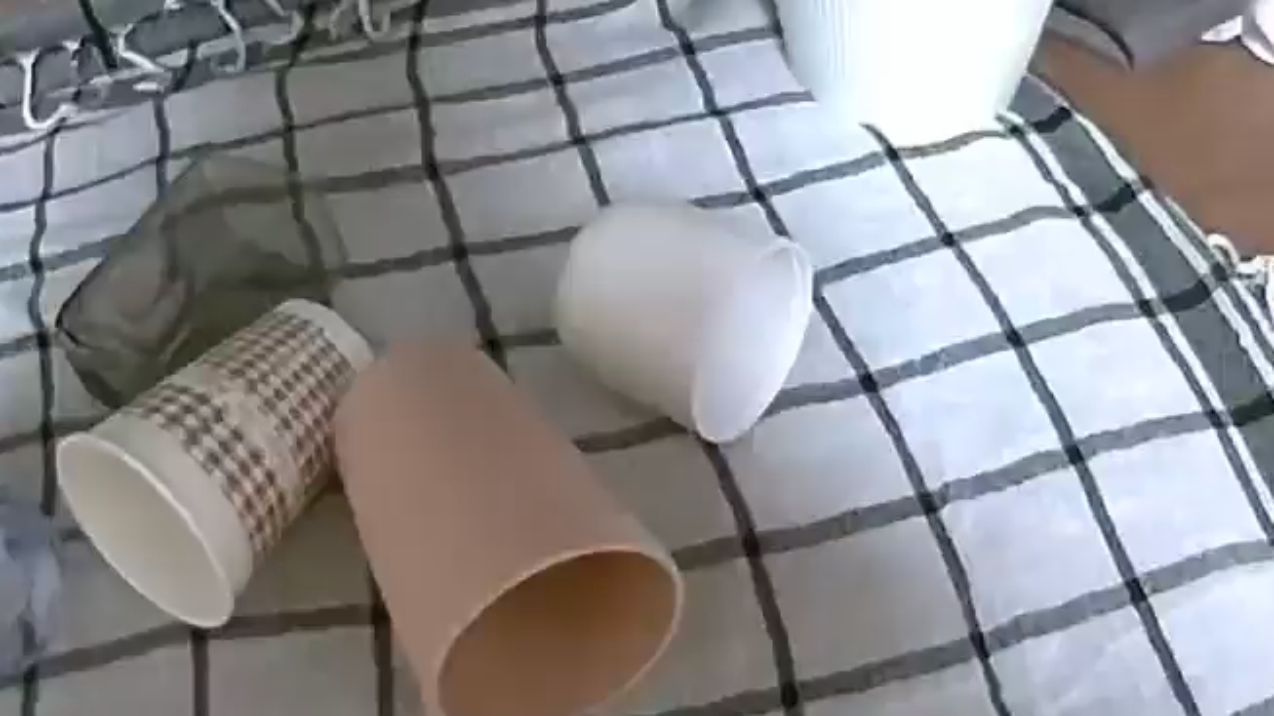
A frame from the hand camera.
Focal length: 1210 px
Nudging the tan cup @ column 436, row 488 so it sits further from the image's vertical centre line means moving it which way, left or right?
left

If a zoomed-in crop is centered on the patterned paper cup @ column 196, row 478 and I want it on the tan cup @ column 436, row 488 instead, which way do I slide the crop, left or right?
right

